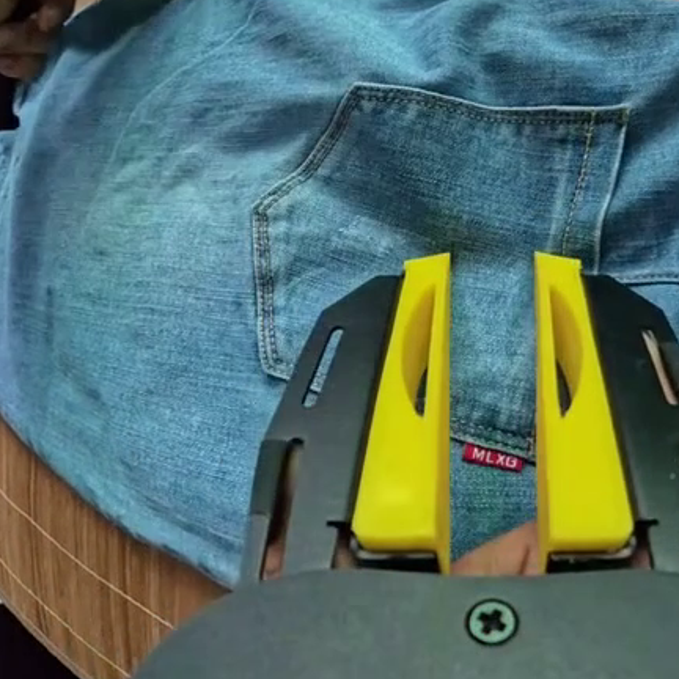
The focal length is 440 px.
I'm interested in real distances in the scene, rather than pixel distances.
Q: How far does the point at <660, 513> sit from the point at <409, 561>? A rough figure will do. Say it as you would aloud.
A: Forty-one millimetres
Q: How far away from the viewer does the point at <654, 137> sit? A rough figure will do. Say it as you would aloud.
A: One hundred forty-four millimetres
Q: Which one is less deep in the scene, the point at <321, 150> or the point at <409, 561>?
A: The point at <409, 561>
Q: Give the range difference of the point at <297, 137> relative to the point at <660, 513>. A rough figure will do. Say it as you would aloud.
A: One hundred sixty-four millimetres
